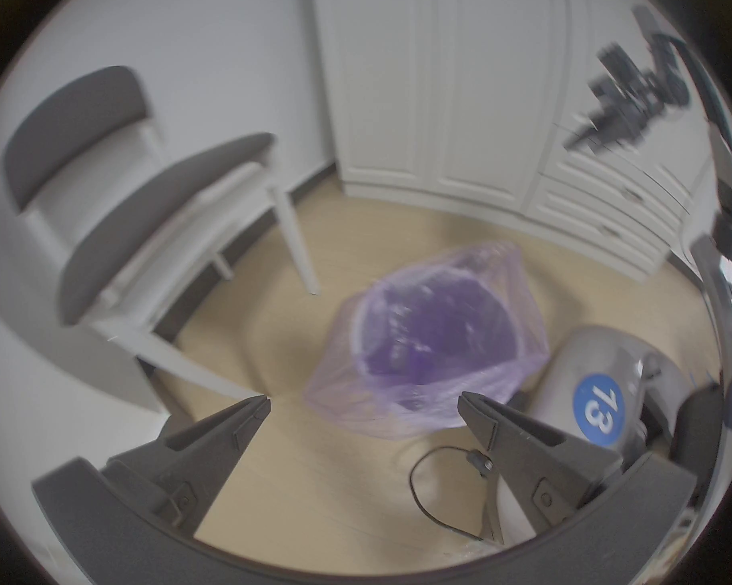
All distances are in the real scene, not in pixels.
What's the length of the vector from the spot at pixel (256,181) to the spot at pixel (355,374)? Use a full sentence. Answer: In the real scene, the spot at pixel (256,181) and the spot at pixel (355,374) are separated by 0.335 m, point to point.
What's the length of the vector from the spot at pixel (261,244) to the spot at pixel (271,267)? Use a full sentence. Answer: In the real scene, the spot at pixel (261,244) and the spot at pixel (271,267) are separated by 0.177 m, point to point.
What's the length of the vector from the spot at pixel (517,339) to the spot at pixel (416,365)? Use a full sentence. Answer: In the real scene, the spot at pixel (517,339) and the spot at pixel (416,365) are separated by 0.191 m, point to point.
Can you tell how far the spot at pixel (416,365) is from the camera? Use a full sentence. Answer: From the viewpoint of this photo, the spot at pixel (416,365) is 0.374 m away.
